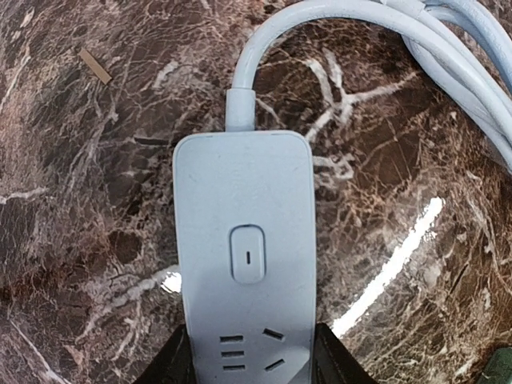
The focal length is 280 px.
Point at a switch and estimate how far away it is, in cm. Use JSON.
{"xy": [248, 239], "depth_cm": 8.0}
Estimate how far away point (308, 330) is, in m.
0.081
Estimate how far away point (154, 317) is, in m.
0.116
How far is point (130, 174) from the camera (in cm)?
11.5
